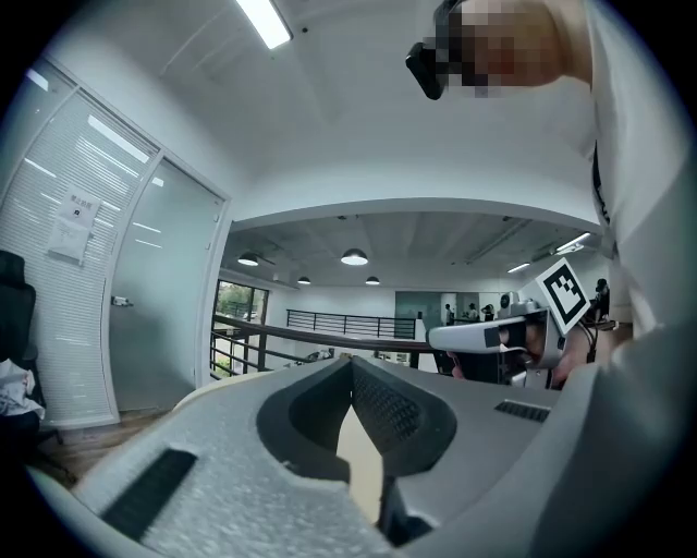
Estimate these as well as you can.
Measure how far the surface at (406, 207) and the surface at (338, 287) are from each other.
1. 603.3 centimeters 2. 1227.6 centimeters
1
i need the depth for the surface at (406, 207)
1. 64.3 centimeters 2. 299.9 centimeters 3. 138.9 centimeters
3
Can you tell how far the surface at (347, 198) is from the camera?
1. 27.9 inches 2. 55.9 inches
2
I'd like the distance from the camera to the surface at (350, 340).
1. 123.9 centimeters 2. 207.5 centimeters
1
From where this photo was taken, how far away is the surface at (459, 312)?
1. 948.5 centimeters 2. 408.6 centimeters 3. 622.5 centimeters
3
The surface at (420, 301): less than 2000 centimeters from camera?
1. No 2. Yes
2
